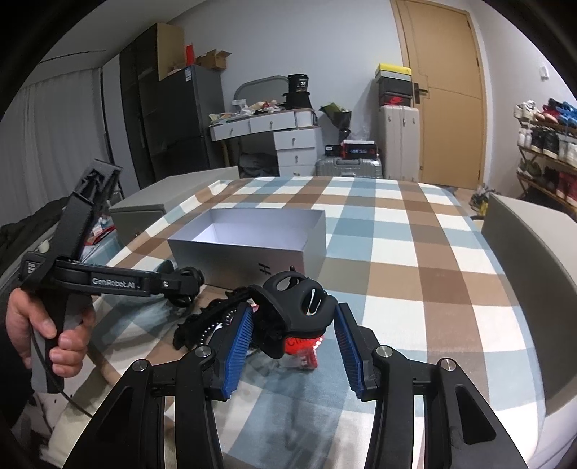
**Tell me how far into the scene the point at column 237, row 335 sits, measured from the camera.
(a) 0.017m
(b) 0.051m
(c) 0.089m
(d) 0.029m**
c

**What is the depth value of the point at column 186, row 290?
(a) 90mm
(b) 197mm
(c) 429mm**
b

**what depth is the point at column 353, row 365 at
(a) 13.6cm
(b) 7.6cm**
b

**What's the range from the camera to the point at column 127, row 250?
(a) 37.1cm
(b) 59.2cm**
a

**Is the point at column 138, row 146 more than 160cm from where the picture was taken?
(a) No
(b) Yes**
b

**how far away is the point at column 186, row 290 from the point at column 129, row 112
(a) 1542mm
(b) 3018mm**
b

